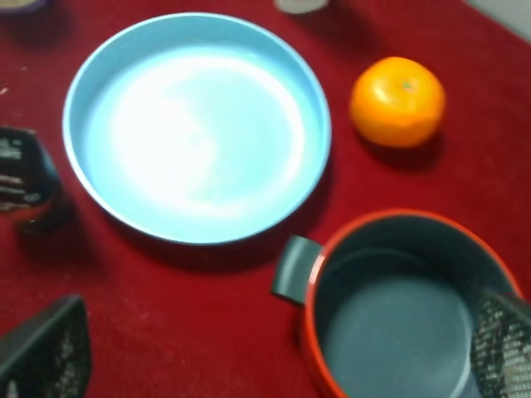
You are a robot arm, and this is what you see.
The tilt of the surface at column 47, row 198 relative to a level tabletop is 88°.
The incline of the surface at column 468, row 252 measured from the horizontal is 87°.
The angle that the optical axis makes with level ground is 67°.
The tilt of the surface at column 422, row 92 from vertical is 83°.
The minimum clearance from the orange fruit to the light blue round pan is 0.9 inches.
